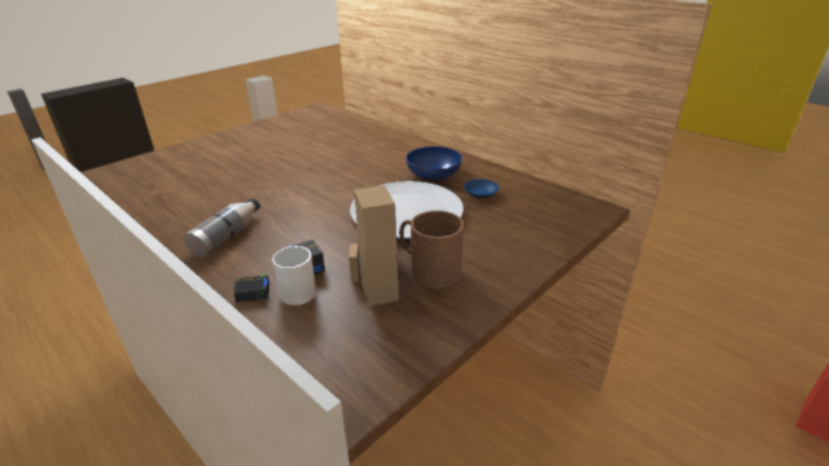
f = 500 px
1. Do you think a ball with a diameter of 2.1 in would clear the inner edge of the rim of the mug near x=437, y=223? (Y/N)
Y.
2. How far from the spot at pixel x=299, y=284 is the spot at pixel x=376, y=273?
5.5 in.
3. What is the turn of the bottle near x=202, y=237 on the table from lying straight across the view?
66 deg.
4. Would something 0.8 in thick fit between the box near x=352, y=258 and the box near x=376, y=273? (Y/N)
N.
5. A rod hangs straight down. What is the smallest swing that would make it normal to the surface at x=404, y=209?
0 deg.
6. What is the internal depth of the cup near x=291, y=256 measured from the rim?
3.3 in.
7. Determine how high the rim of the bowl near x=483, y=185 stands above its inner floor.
0.7 in.
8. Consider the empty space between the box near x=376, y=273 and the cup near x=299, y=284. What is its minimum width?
3.4 in.
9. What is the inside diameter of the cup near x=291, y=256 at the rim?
2.5 in.
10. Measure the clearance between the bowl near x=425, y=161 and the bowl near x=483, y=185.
1.9 in.
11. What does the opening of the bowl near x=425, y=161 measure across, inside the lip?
5.8 in.
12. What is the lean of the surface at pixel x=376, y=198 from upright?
89 deg.
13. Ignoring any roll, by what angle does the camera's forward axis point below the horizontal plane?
33 deg.
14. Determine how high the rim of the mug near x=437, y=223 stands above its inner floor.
4.3 in.
